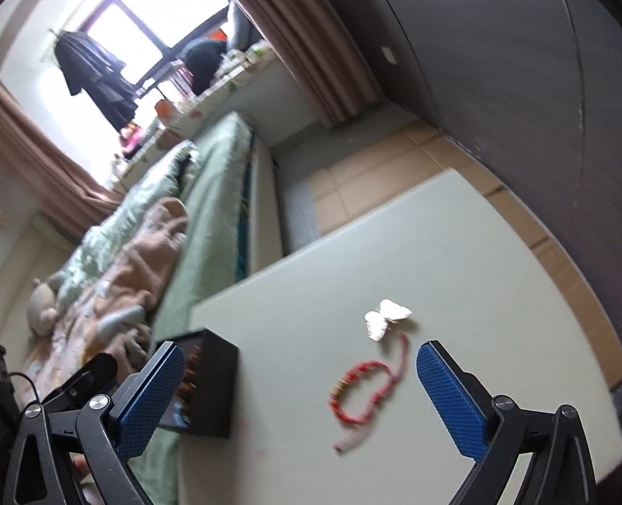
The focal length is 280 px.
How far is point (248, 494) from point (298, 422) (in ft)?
0.313

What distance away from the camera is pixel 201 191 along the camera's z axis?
76.3 centimetres

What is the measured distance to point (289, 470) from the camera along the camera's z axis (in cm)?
18.8

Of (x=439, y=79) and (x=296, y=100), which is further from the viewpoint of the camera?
(x=296, y=100)

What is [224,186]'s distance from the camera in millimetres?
790

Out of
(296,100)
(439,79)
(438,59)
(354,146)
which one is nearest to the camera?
(438,59)

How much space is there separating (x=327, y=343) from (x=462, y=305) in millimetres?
131

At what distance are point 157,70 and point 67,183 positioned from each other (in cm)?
133.2

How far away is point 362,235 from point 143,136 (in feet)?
7.614

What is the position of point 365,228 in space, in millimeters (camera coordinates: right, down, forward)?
(65, -29, 326)

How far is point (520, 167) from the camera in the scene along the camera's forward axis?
58.9 centimetres

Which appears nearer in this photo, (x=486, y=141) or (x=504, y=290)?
(x=504, y=290)

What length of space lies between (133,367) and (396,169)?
110.4 cm

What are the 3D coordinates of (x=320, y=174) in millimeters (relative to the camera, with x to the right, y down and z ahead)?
(49, -395, 1351)

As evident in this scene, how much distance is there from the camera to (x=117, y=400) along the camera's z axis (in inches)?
2.40

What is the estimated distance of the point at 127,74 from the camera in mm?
1780

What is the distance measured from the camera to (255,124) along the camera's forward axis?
5.188 feet

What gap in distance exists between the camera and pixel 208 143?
3.924ft

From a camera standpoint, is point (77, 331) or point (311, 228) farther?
point (311, 228)

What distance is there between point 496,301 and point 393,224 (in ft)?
0.487

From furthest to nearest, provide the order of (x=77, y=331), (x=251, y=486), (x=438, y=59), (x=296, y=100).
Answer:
(x=296, y=100)
(x=438, y=59)
(x=77, y=331)
(x=251, y=486)

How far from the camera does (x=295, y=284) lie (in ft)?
1.083

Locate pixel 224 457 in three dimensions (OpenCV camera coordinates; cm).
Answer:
(-9.0, 21.7, 22.2)
